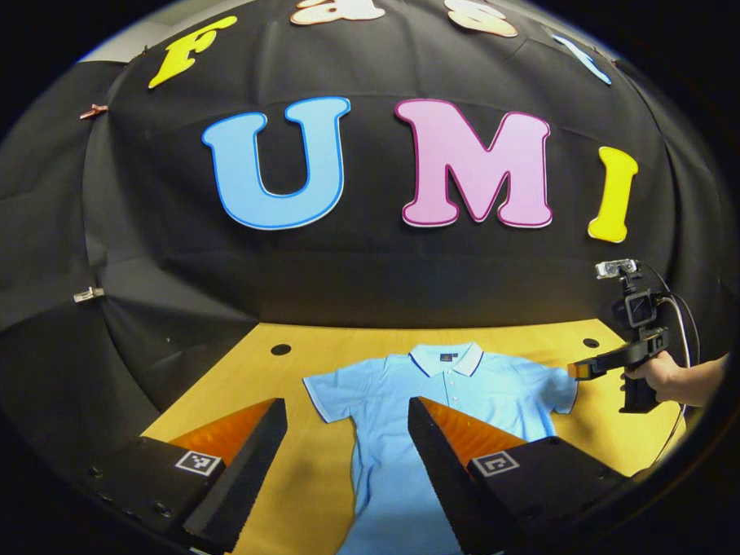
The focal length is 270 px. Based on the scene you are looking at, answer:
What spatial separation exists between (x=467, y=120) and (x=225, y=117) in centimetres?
50.7

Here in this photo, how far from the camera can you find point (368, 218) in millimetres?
502

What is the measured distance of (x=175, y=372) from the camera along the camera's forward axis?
545 mm

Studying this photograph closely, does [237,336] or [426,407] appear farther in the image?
[237,336]

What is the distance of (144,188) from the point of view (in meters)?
0.438

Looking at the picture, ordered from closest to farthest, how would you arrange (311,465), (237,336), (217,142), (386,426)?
(311,465), (386,426), (217,142), (237,336)

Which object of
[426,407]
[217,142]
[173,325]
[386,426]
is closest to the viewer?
[426,407]

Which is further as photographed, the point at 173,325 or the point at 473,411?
the point at 173,325

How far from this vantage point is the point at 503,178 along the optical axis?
449 mm

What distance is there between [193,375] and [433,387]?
0.669 m

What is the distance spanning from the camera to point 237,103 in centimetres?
37.9

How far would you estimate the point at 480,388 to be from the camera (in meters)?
0.407

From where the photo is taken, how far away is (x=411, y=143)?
1.417 ft

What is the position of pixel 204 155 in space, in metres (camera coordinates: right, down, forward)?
(-0.355, -0.311, 0.422)

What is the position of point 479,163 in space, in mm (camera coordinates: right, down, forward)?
(224, -258, 439)

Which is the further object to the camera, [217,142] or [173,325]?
[173,325]

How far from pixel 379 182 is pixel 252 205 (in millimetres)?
265

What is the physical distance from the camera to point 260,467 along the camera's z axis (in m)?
0.080

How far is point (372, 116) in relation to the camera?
1.350ft

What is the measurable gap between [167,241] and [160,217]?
77 mm

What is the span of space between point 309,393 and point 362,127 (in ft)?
1.917

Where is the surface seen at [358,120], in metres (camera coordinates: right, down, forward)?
(-0.014, -0.346, 0.414)

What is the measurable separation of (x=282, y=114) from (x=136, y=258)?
0.546m
